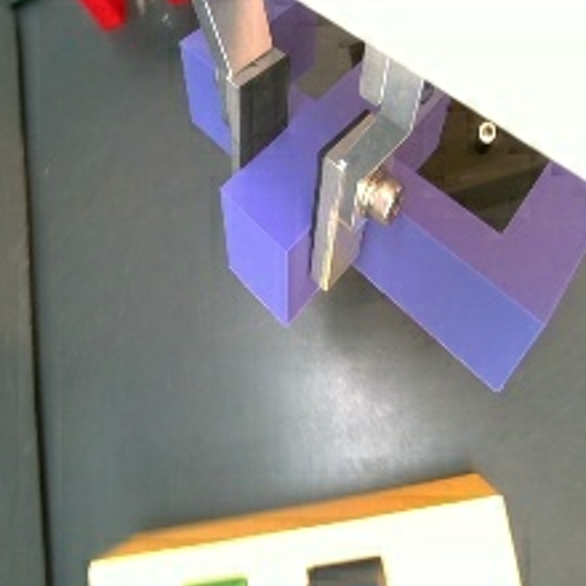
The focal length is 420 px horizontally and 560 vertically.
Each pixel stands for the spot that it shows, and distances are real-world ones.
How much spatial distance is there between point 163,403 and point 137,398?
2.2cm

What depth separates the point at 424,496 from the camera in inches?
9.00

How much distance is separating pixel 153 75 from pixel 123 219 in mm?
91

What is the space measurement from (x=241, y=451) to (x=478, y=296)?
0.194 metres

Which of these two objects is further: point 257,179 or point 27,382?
point 27,382

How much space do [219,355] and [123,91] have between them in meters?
0.184

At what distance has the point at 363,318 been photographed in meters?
0.278

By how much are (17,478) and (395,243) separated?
30.3 cm

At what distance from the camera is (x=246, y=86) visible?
13.8cm

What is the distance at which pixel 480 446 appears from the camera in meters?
0.257

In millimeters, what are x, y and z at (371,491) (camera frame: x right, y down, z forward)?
(49, 94, 264)

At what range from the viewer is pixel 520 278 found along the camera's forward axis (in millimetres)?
132

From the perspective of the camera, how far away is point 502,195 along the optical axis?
251 mm

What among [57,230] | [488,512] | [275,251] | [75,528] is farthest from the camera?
[57,230]

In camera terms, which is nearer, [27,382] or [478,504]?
[478,504]

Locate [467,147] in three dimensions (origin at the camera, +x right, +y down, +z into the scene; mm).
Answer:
(110, -69, 271)

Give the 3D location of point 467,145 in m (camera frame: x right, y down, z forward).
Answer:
(0.110, -0.070, 0.271)

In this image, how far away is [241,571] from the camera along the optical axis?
223 millimetres

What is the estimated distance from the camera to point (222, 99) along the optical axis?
151 millimetres

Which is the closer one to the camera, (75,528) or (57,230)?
(75,528)

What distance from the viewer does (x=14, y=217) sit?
32.5 cm

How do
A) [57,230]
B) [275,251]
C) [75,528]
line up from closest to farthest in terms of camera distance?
[275,251], [75,528], [57,230]

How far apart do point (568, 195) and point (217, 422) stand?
0.225 metres
